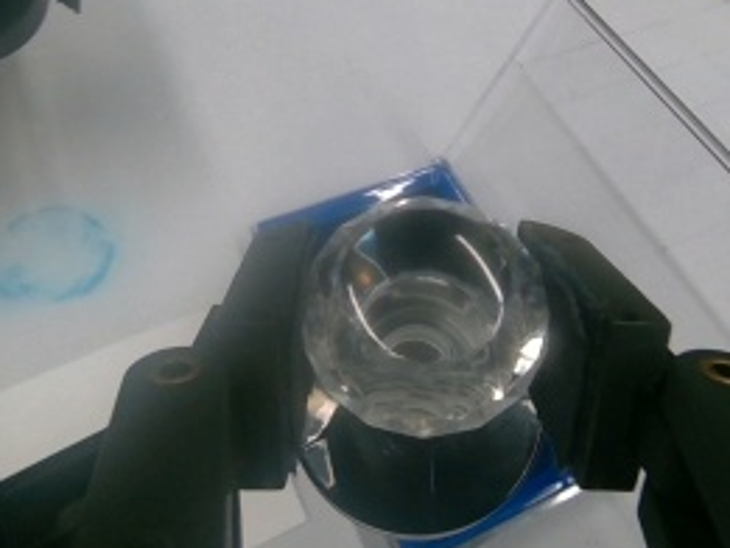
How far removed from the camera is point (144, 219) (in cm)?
25.3

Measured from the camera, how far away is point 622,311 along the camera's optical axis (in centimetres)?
7.5

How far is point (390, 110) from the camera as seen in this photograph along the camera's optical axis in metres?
0.291

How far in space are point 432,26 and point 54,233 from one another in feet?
0.702

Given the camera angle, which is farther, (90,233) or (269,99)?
(269,99)

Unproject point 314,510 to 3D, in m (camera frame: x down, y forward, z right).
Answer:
(0.077, 0.202, -0.016)

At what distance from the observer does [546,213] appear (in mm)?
266

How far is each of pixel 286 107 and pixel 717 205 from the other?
0.669 feet

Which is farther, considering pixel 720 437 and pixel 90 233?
pixel 90 233

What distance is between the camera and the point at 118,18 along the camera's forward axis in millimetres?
310

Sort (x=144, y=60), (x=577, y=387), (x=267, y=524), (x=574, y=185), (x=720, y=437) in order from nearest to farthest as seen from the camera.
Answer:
(x=720, y=437) → (x=577, y=387) → (x=267, y=524) → (x=574, y=185) → (x=144, y=60)

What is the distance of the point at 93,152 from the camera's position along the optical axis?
0.878 ft

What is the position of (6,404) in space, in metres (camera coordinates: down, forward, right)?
(0.045, 0.212, -0.125)

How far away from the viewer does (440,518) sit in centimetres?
9.0

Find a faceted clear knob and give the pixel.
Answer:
(423,320)

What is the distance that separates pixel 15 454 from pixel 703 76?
357 millimetres

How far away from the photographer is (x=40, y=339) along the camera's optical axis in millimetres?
225

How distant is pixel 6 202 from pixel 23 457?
10.9 centimetres
